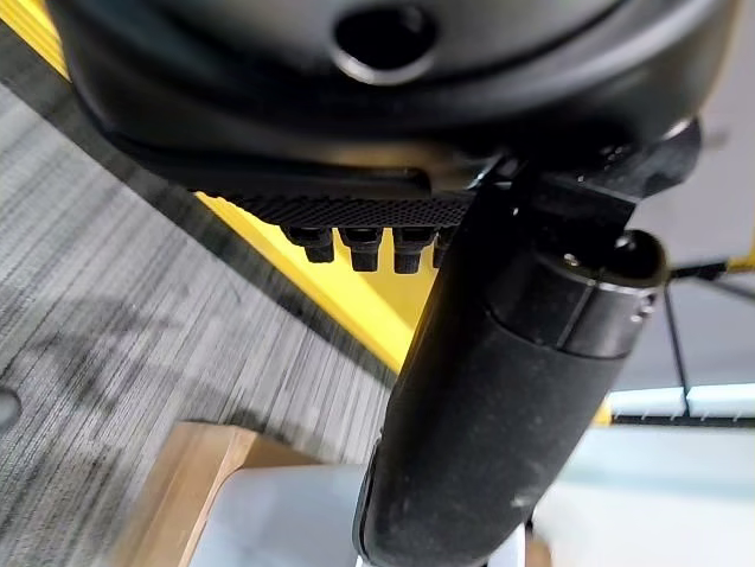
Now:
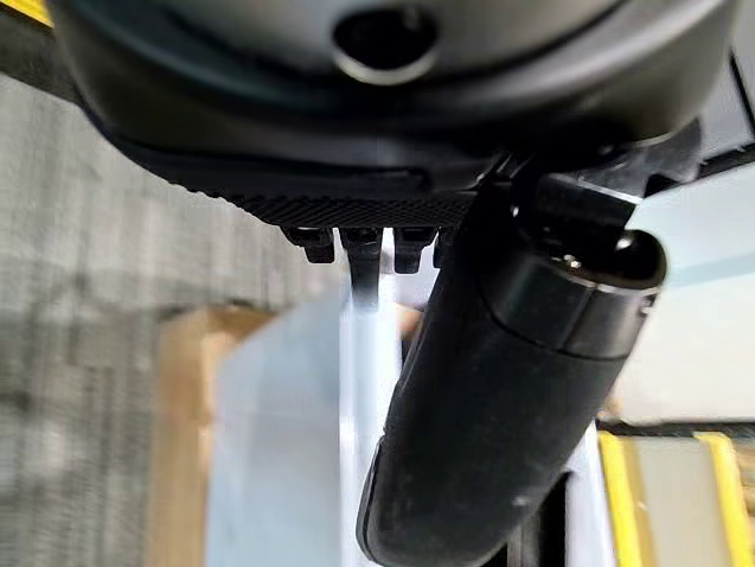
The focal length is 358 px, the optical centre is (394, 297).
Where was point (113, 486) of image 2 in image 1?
out of view
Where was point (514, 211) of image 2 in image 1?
on the gripper
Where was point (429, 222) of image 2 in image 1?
on the gripper
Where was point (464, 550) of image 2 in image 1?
on the gripper
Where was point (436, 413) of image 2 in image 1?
on the gripper
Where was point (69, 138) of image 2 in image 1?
[163, 253]
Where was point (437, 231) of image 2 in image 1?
on the gripper
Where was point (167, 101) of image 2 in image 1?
on the gripper
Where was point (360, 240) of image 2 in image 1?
on the gripper
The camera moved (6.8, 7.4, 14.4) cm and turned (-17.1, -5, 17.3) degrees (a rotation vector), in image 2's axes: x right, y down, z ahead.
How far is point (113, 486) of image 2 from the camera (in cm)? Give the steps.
Same point in image 1: out of view, so can't triangulate
Depth ~ 45.9 cm
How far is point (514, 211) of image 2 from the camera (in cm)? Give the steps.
Same point in image 1: it moves with the camera, so can't triangulate
Depth ~ 6.0 cm
